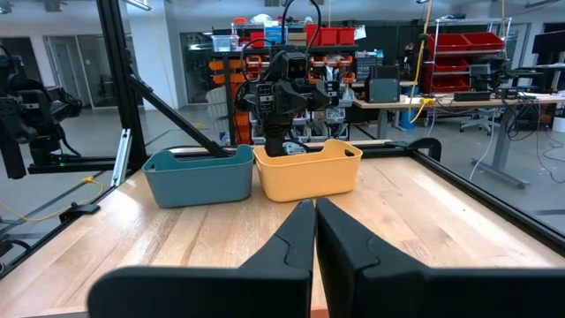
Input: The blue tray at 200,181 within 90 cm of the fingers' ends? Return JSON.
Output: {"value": true}
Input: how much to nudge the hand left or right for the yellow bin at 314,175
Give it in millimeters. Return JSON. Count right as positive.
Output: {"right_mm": 46}
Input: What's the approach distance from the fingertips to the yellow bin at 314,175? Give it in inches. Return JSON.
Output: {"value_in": 15.8}
